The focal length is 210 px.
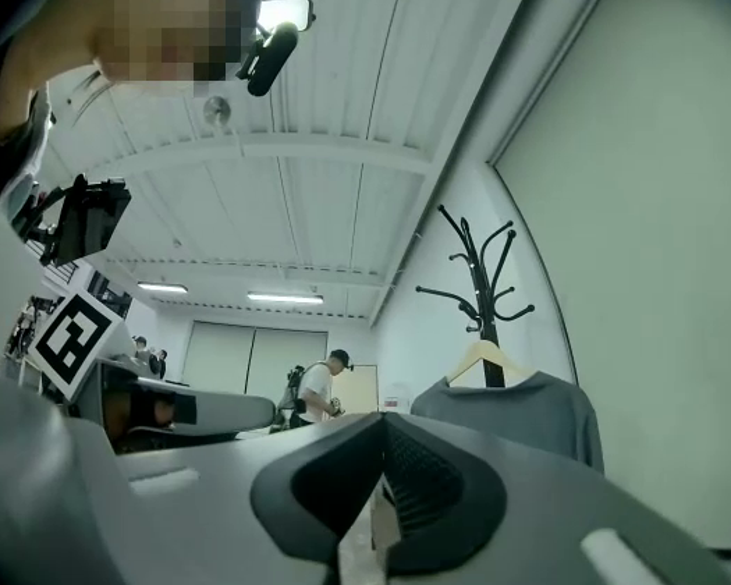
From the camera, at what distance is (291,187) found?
1988 millimetres

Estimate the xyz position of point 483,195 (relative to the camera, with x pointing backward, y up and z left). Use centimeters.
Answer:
(-109.4, 59.8, -69.1)

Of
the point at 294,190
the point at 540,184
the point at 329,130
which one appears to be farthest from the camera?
the point at 294,190

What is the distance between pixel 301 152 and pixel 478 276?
1.552 metres

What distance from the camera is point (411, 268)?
250.6cm

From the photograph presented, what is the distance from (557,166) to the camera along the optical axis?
2.344 feet

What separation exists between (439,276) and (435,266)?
0.424 ft

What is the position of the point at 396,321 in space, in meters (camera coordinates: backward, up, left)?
(-3.058, -0.421, -0.449)

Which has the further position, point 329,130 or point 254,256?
point 254,256

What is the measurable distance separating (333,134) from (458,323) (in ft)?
5.737

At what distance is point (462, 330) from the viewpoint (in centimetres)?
127.8

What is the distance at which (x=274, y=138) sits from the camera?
1413 millimetres

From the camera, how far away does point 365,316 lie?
5.040m

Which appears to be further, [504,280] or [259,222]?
[259,222]

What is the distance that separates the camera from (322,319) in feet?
16.401

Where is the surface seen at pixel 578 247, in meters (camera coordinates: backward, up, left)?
(-0.629, 0.219, -0.894)

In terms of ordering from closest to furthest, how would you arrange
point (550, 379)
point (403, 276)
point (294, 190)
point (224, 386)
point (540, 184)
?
point (550, 379)
point (540, 184)
point (294, 190)
point (403, 276)
point (224, 386)

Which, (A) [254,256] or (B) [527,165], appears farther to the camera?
(A) [254,256]

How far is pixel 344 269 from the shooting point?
3240mm

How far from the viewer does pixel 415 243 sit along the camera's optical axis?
7.756ft

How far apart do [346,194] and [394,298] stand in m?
1.749

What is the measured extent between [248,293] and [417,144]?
121.12 inches

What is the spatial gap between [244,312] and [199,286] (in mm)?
1292
